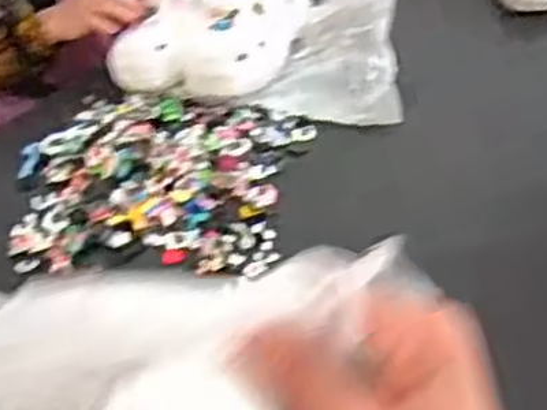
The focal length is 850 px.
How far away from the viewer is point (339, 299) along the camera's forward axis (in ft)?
1.018

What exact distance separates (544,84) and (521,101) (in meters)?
0.048

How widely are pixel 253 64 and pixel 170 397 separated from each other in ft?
2.806

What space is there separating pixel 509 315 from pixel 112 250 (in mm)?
424

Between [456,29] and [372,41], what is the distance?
0.298 m

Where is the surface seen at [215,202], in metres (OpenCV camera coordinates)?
(-0.067, -0.003, 0.966)

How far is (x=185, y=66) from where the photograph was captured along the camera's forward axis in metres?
1.121

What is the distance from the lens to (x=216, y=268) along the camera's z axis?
0.894m

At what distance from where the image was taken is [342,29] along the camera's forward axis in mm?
1126

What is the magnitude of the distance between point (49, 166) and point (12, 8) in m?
0.340

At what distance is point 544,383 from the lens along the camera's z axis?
86.4 cm

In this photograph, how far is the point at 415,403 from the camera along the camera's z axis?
0.300 m

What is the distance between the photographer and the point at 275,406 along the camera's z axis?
0.308 metres

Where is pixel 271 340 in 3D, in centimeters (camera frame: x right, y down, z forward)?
(-0.1, 4.9, 31.2)

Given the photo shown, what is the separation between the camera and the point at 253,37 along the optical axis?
3.645 feet

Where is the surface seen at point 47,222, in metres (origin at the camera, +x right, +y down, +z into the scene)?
(-0.261, 0.019, 0.969)

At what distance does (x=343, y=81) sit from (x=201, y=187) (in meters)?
0.239

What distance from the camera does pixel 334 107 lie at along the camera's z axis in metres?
1.064
